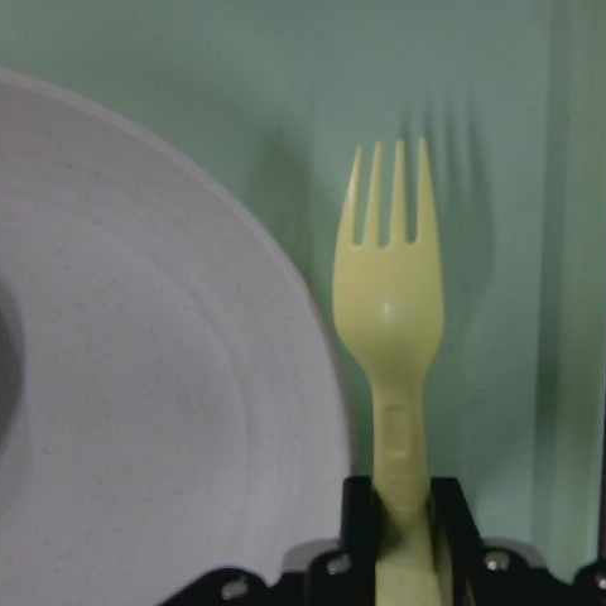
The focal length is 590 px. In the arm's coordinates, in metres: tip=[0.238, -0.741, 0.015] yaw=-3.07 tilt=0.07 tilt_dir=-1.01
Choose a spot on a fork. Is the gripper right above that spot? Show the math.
Fork: at (386, 284)
Spot straight below the gripper: (401, 515)
Gap right in the image: about -0.002 m
Gap up in the image: about 0.063 m
Image right, in the arm's axes = (cos(yaw), sin(yaw)) = (cos(-3.07), sin(-3.07)) = (-0.997, -0.072)
Image up, in the arm's axes = (-sin(yaw), cos(yaw)) = (0.072, -0.997)
Move = gap right * image right + gap up * image up = -0.002 * (-0.997, -0.072) + 0.063 * (0.072, -0.997) = (0.007, -0.063) m
Target = tip + move = (0.238, -0.741) + (0.007, -0.063) = (0.245, -0.804) m
Length of the move = sqrt(0.007^2 + (-0.063)^2) = 0.063 m
Lined up (within 0.02 m)? 0.063 >= 0.02, so no
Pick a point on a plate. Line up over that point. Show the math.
Plate: at (162, 442)
Spot straight below the gripper: (401, 515)
Gap right in the image: about -0.068 m
Gap up in the image: about 0.019 m
Image right, in the arm's axes = (cos(yaw), sin(yaw)) = (cos(-3.07), sin(-3.07)) = (-0.997, -0.072)
Image up, in the arm's axes = (-sin(yaw), cos(yaw)) = (0.072, -0.997)
Move = gap right * image right + gap up * image up = -0.068 * (-0.997, -0.072) + 0.019 * (0.072, -0.997) = (0.069, -0.014) m
Target = tip + move = (0.238, -0.741) + (0.069, -0.014) = (0.307, -0.755) m
Length of the move = sqrt(0.069^2 + (-0.014)^2) = 0.070 m
Lined up before the move (within 0.02 m)? 0.070 >= 0.02, so no
